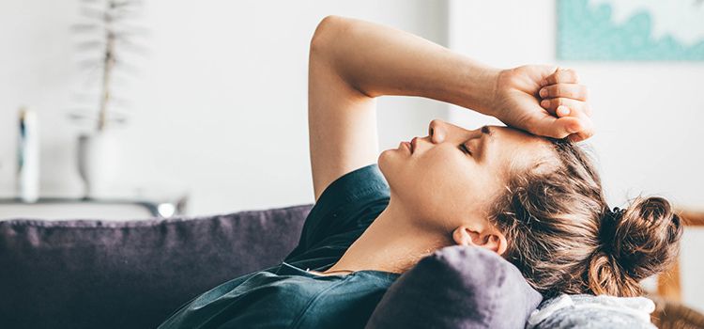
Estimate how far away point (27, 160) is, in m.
2.81
